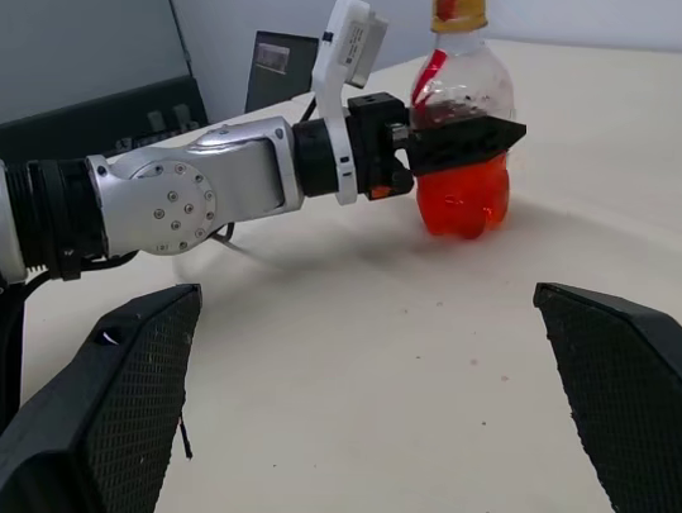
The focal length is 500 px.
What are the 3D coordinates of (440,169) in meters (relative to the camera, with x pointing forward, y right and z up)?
(0.306, 0.061, 0.053)

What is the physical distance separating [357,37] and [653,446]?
0.260 metres

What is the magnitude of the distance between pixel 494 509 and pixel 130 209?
22.7 centimetres

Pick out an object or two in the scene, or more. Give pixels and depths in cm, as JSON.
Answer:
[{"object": "bottle", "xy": [462, 81], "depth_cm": 29.9}, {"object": "red drink", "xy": [465, 200], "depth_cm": 33.5}]

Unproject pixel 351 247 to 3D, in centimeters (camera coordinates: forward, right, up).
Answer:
(37.3, 0.8, 0.6)

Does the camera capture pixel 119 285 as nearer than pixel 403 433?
No

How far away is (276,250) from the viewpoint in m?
0.387

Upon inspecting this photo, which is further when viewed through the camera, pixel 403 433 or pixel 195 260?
pixel 195 260

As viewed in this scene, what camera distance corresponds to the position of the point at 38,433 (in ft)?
0.180

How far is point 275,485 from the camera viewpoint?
8.51 inches

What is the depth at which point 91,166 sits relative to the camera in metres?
0.264

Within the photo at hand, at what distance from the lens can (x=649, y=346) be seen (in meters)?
0.072

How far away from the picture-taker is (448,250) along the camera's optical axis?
35.0cm

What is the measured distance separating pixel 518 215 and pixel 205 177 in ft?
0.756

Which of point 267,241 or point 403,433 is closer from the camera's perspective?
point 403,433

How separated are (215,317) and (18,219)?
13.0cm

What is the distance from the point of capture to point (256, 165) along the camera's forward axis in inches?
11.69

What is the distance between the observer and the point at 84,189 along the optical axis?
0.260 m
